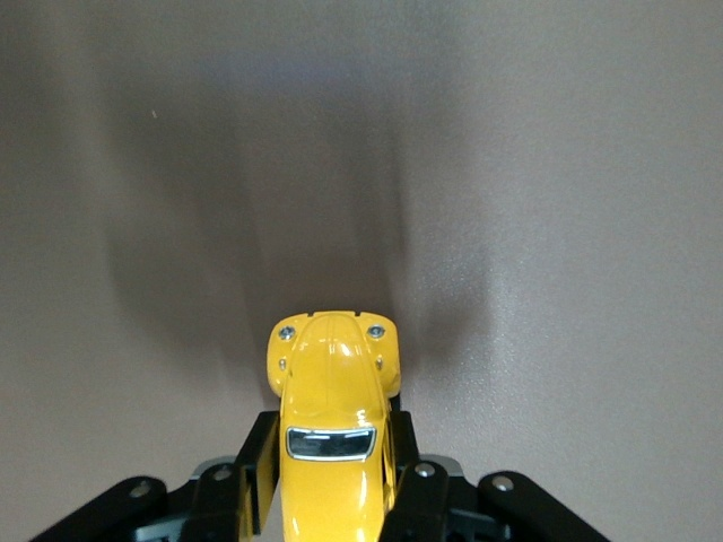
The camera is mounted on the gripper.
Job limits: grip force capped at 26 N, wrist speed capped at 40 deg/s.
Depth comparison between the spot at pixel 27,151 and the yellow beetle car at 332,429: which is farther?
The spot at pixel 27,151
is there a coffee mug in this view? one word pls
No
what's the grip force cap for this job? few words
26 N
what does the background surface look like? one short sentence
It's a plain, smooth grey surface with some soft shadows on it.
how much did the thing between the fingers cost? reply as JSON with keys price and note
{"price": null, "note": "can't tell the price from a photo"}
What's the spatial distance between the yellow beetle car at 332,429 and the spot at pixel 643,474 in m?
About 0.128 m
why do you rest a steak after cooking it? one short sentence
Resting lets the juices settle back through the meat so fewer run out when you cut it.
